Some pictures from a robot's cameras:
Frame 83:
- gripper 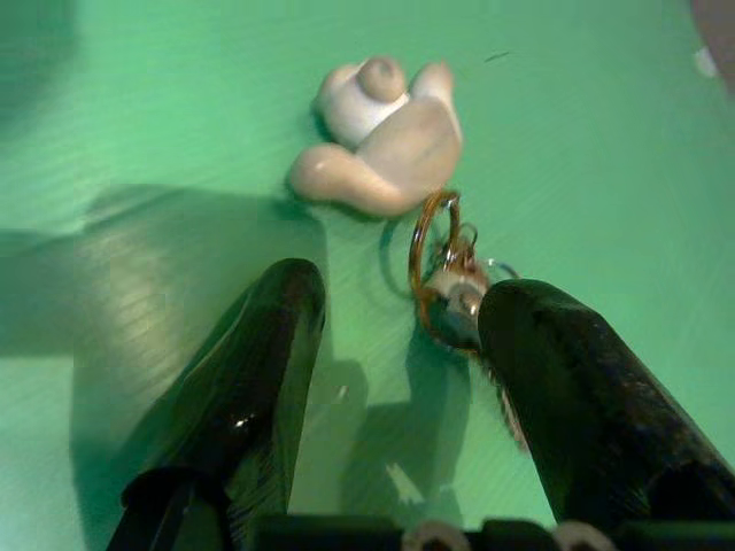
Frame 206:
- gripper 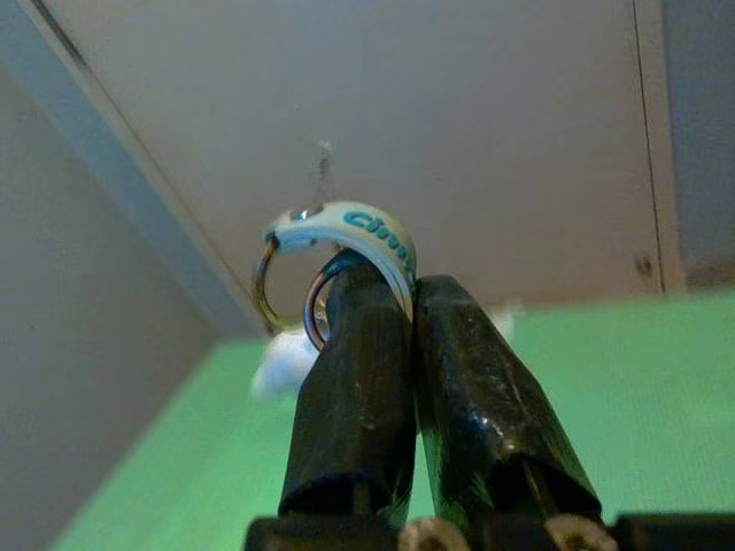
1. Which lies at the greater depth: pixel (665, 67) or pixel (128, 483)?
Pixel (665, 67).
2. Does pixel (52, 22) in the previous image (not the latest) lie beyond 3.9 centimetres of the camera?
Yes.
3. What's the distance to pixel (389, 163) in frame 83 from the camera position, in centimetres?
About 11 centimetres.
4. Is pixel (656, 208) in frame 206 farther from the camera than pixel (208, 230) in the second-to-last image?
Yes.
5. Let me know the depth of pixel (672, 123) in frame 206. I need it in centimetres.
About 72 centimetres.
